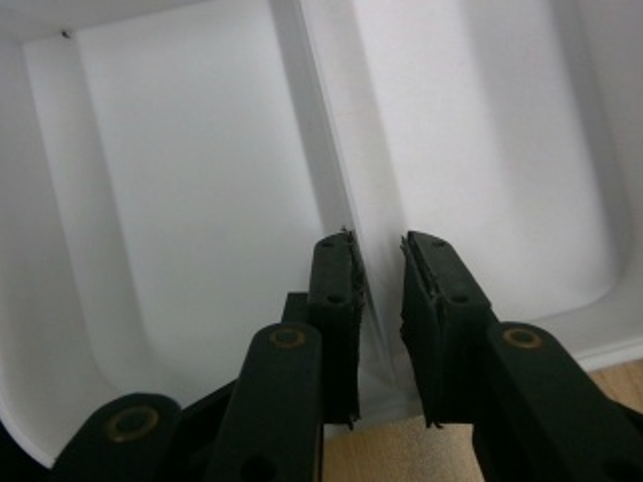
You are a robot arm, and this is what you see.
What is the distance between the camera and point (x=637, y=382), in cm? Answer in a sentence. As far as I can tell, point (x=637, y=382) is 10.9 centimeters from the camera.
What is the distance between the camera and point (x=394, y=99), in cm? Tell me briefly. Point (x=394, y=99) is at a depth of 9.9 centimeters.
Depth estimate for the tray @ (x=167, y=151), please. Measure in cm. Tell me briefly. The tray @ (x=167, y=151) lies at roughly 10.3 centimeters from the camera.
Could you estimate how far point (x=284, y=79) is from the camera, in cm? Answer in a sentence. The distance between the camera and point (x=284, y=79) comes out to 10.0 centimeters.
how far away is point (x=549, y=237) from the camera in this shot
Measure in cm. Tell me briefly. The distance from the camera to point (x=549, y=237) is 9.6 centimeters.
